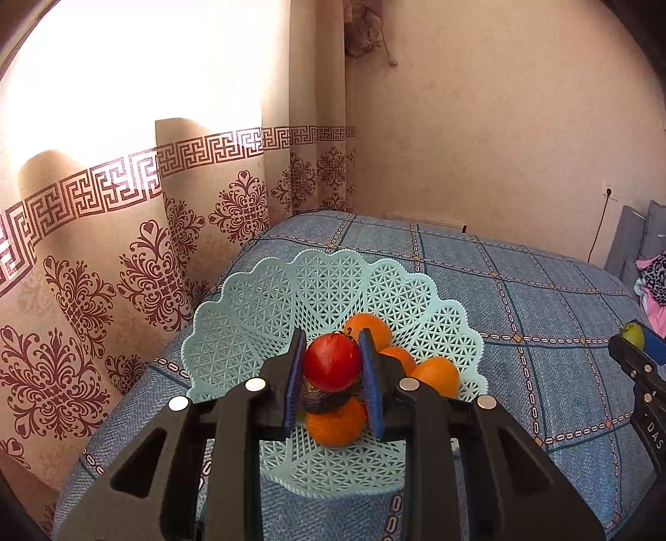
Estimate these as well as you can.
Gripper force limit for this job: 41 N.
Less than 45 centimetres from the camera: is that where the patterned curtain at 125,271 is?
yes

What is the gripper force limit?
41 N

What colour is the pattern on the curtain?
The pattern on the curtain is dark red.

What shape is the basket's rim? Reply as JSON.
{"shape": "scalloped"}

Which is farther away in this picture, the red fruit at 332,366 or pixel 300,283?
pixel 300,283

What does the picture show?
A black gripper is holding a red fruit over a lattice basket of orange fruits on a blue bed cover, beside a patterned curtain.

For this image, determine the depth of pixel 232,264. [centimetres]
roughly 34.2 centimetres

